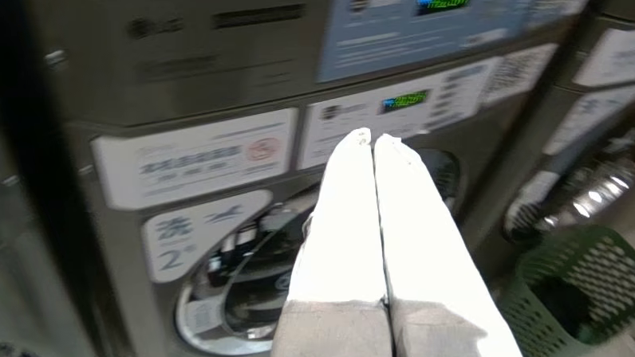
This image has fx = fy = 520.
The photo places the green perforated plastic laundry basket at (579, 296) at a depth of 1.551 m.
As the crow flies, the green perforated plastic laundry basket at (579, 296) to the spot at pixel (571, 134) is 0.834 m.
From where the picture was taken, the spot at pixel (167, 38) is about 0.411 m away.
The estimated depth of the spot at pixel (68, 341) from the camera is 0.710 m.
